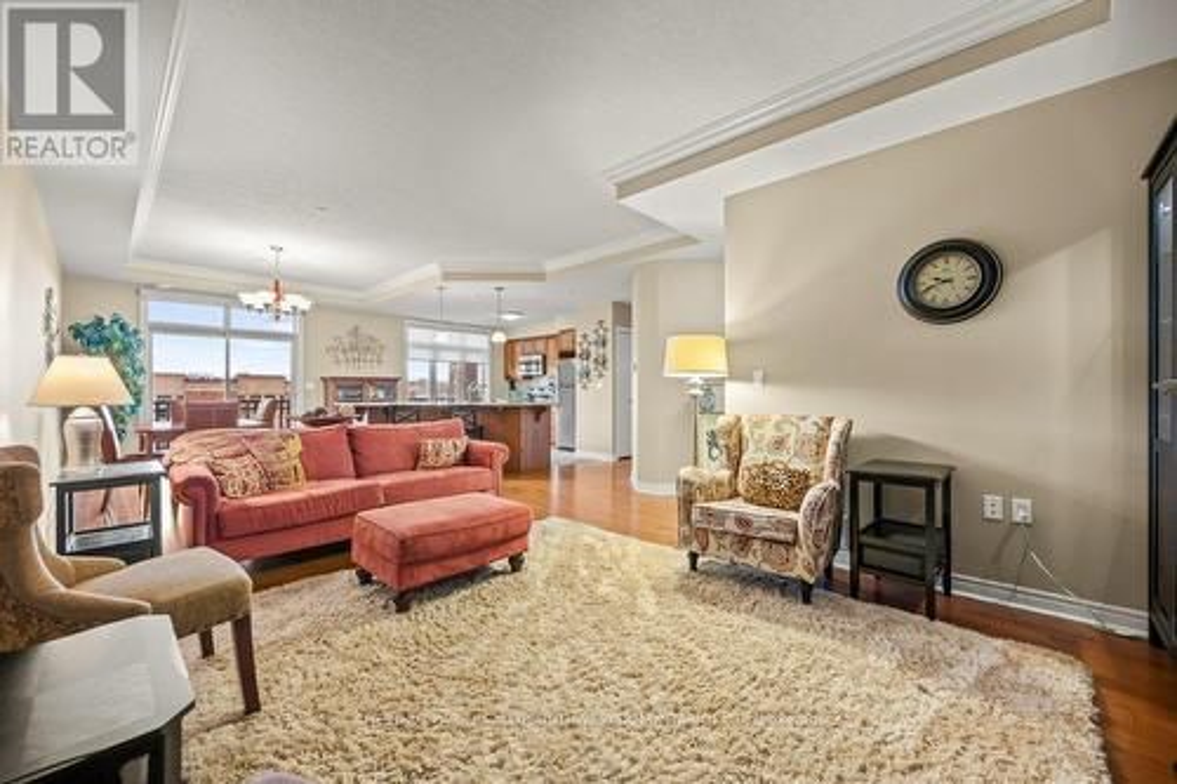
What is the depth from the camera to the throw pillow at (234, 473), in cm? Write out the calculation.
Opposite edges: (208, 461), (268, 489)
Actual size parallel to the image plane ≈ 40.8 cm
Size in pixels = √((268 − 208)² + (489 − 461)²) = 66 px
Focal length ≈ 520 px
Depth = focal length × actual size ÷ size in pixels = 520 × 40.8 ÷ 66 = 321.5 cm
